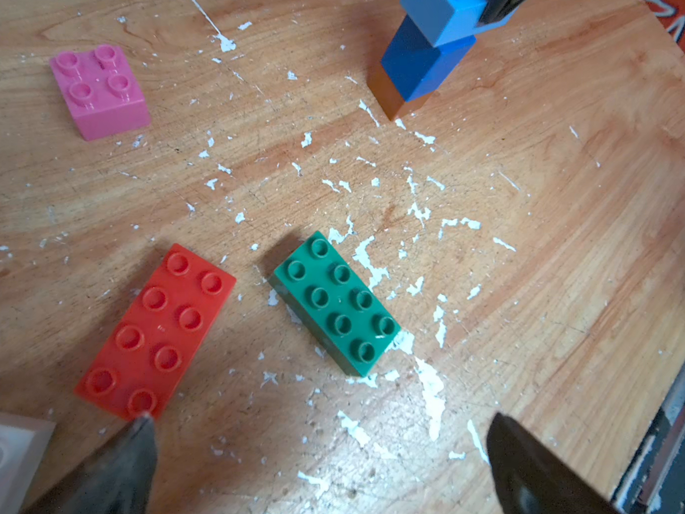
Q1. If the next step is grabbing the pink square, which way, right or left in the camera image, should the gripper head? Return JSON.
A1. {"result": "left"}

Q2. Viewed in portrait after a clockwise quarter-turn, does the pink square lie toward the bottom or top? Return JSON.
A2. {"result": "top"}

